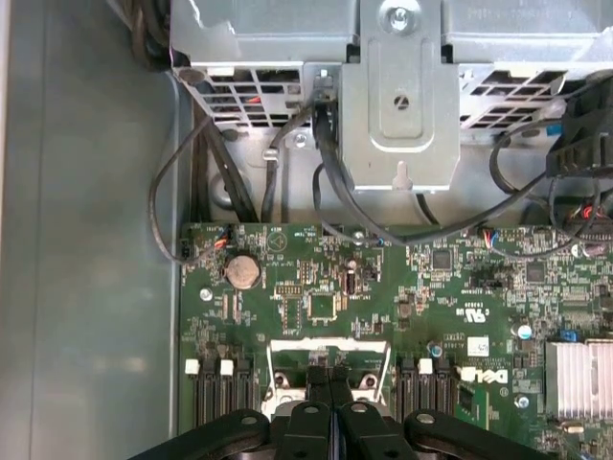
farther from lens, the spot at pixel (238, 93) or the spot at pixel (37, 248): The spot at pixel (238, 93).
the spot at pixel (75, 248) depth estimate: 0.134 m.
farther from lens, the spot at pixel (558, 392) or the spot at pixel (349, 170): The spot at pixel (558, 392).
the spot at pixel (574, 85) depth value: 0.178 m.
